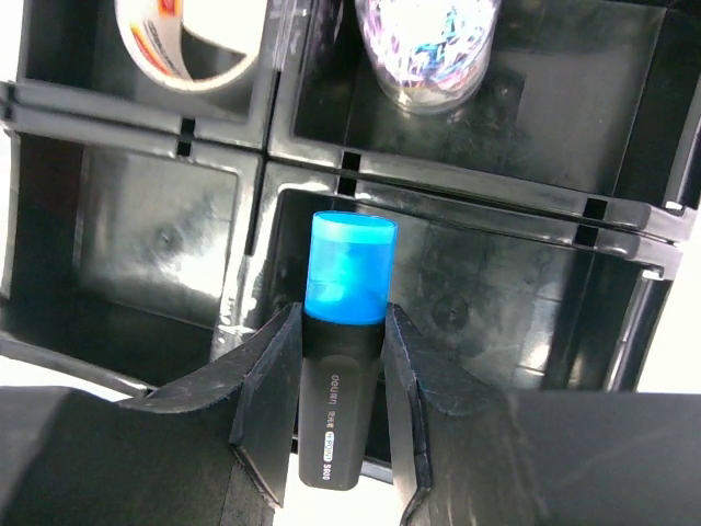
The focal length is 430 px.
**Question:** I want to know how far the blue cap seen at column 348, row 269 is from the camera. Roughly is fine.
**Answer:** 0.13 m

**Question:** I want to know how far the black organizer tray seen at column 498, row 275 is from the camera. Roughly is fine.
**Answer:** 0.23 m

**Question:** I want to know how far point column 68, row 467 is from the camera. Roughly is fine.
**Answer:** 0.04 m

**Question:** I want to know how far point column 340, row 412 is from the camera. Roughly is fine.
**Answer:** 0.14 m

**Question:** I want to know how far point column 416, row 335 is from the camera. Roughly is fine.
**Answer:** 0.11 m

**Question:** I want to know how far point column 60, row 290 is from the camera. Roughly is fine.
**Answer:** 0.27 m

